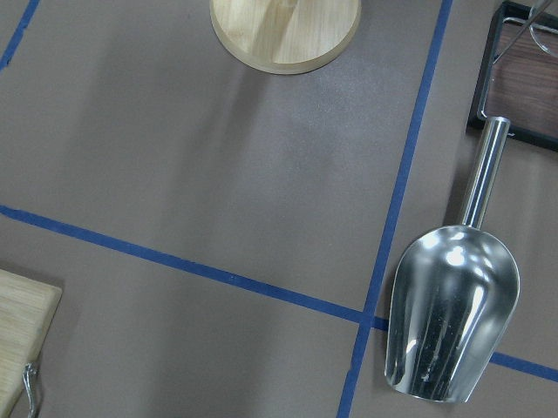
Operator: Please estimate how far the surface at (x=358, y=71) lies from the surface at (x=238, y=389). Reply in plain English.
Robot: I get 31.2 cm.
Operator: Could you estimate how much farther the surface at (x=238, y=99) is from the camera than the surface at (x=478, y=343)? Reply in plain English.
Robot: About 6.7 cm.
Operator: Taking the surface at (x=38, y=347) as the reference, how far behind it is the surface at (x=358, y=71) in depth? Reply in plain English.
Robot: My estimate is 5.9 cm.
